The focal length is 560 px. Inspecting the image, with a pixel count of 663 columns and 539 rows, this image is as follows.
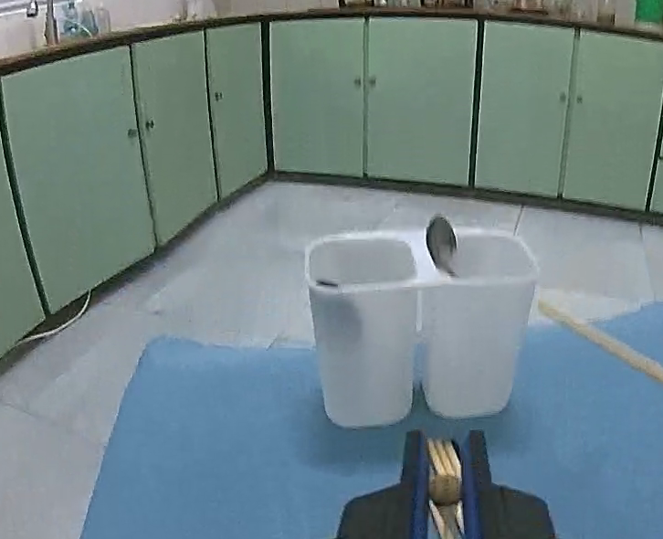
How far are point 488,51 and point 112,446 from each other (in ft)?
6.609

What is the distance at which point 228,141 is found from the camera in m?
2.247

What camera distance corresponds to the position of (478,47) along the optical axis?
2.003 metres

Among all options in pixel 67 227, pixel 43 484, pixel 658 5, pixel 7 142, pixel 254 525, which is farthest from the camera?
pixel 658 5

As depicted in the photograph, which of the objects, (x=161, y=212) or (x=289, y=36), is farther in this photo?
(x=289, y=36)

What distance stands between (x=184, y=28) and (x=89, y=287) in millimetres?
941

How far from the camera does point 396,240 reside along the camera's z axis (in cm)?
39.1

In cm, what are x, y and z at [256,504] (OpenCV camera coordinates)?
(-5.3, 14.9, 34.0)

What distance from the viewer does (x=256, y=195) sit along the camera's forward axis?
2.480m

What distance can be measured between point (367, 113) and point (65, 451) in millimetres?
1766

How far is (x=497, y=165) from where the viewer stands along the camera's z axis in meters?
2.179

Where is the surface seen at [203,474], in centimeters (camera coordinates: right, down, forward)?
(-9.3, 13.8, 36.5)

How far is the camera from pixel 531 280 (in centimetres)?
33.8

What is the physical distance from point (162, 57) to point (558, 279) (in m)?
1.486

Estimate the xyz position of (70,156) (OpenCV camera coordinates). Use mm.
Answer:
(-761, -328, 1477)

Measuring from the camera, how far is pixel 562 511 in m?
0.308

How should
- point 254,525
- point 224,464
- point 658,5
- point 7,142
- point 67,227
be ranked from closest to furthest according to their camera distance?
point 254,525, point 224,464, point 7,142, point 67,227, point 658,5

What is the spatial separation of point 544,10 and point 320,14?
0.911 metres

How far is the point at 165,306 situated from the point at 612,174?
5.554 ft

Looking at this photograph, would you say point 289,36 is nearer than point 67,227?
No

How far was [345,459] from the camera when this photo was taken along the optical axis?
14.63 inches

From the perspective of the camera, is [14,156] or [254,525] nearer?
[254,525]

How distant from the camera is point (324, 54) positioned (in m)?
2.276
